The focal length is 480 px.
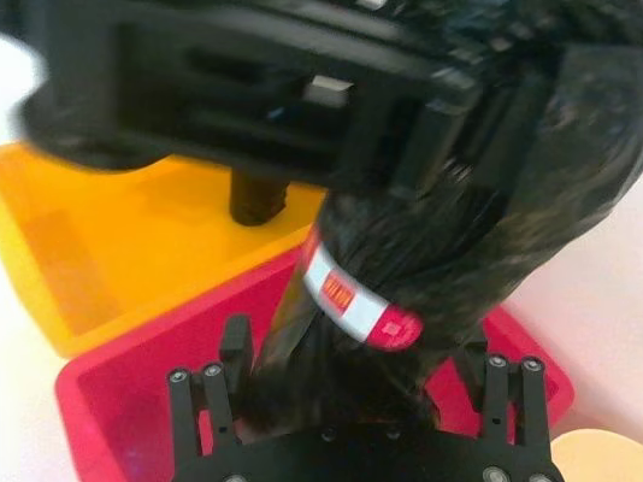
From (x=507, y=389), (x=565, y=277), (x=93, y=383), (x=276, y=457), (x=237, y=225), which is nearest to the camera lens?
(x=276, y=457)

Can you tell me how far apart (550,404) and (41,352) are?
0.314m

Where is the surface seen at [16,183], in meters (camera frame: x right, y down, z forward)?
(-0.222, -0.042, 0.344)

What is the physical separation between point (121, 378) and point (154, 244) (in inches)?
5.13

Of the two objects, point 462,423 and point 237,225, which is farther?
point 237,225

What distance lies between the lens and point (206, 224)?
385mm

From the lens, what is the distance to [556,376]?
0.281 metres

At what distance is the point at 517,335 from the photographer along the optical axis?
11.67 inches

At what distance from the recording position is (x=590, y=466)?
0.267 metres

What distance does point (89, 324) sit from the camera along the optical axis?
0.326 m

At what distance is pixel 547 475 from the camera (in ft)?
0.335

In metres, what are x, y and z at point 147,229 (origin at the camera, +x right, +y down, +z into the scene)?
(-0.137, -0.009, 0.375)

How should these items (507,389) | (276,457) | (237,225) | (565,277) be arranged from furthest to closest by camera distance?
(237,225)
(565,277)
(507,389)
(276,457)

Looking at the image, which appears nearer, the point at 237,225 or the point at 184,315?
the point at 184,315

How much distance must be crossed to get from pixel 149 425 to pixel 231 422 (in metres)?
0.186

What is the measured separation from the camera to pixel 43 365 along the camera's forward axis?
0.303 meters

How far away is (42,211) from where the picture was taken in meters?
0.369

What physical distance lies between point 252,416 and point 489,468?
6.9 cm

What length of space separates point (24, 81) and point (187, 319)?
327 mm

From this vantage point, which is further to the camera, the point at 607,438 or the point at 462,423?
the point at 462,423

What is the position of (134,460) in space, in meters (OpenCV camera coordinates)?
(-0.108, 0.126, 0.278)

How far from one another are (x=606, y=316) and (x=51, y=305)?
32.2cm

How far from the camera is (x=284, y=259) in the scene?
0.990 ft
